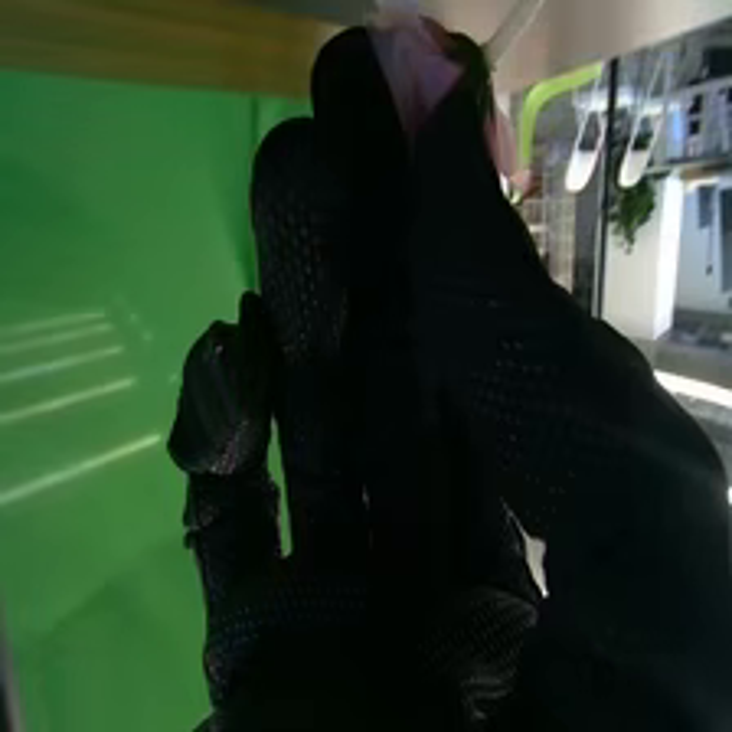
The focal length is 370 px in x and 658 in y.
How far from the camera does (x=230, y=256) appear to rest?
116.1cm

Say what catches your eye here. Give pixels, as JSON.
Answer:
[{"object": "pink flower", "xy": [419, 70]}]

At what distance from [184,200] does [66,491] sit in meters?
0.52

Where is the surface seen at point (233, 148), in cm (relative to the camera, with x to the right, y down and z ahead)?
(-42.2, -37.5, 114.3)

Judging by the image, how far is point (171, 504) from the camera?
3.610ft

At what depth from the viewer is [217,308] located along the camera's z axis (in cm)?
114.5

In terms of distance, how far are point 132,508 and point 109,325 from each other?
11.63 inches

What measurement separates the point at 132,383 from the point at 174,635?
1.518 feet

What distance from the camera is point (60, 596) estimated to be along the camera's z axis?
93.5 centimetres

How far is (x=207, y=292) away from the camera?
1.12m

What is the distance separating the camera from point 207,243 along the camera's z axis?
111.0 cm

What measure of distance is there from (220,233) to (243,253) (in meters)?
0.08

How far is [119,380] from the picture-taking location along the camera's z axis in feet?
3.21

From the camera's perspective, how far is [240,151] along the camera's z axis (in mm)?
1158

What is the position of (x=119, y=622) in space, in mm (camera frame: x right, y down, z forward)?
(-704, 411, 1029)
